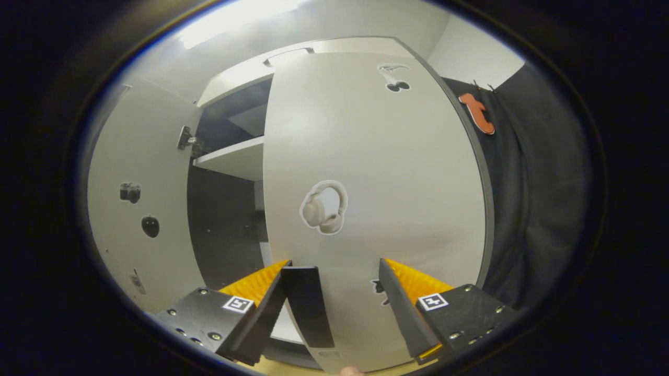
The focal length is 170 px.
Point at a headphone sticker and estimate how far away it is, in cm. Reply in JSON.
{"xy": [326, 223], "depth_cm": 15.1}
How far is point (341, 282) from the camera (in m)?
0.140
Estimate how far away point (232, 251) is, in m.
0.344
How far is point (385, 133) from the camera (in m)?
0.159
